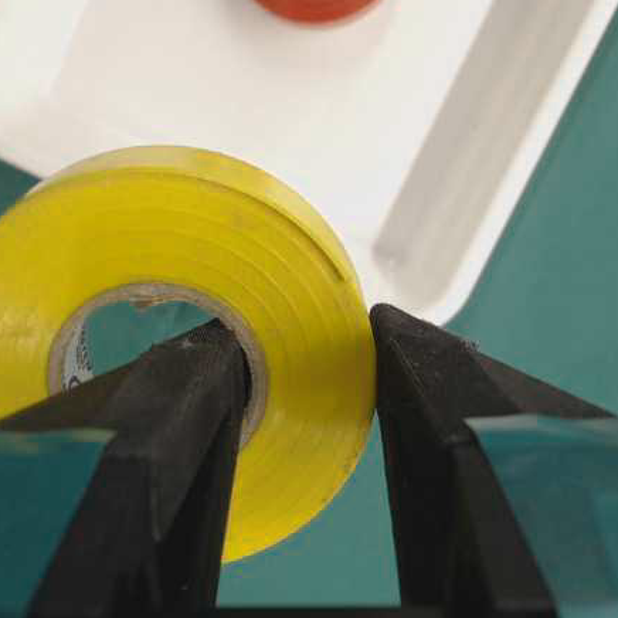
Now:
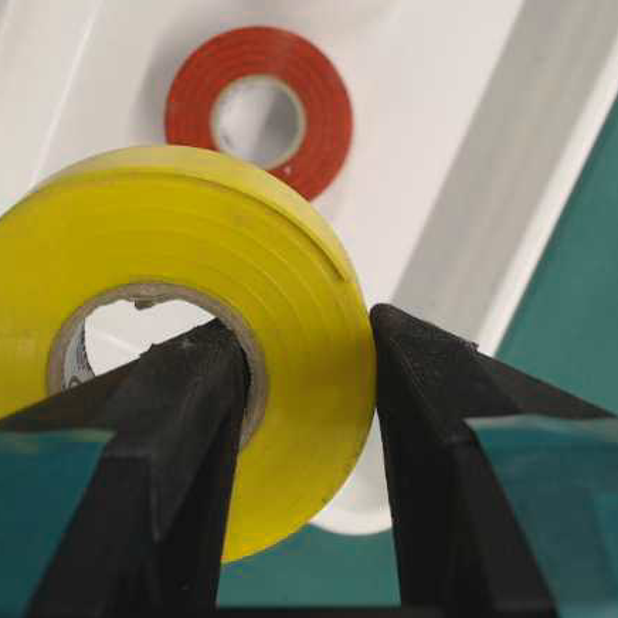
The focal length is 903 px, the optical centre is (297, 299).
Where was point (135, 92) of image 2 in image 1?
out of view
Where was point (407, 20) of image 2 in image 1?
out of view
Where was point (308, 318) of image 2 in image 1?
moved
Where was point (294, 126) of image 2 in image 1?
out of view
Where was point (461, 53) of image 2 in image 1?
out of view
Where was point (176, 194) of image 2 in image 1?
moved
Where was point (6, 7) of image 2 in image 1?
out of view
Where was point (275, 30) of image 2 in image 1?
out of view
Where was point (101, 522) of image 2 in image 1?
on the gripper
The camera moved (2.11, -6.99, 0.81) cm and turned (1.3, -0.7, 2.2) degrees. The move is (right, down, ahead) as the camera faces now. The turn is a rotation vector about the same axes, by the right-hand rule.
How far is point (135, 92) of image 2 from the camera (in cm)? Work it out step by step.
In image 1: out of view, so can't triangulate
Depth ≈ 37.6 cm
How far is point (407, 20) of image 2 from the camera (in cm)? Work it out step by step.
In image 1: out of view, so can't triangulate
Depth ≈ 36.4 cm
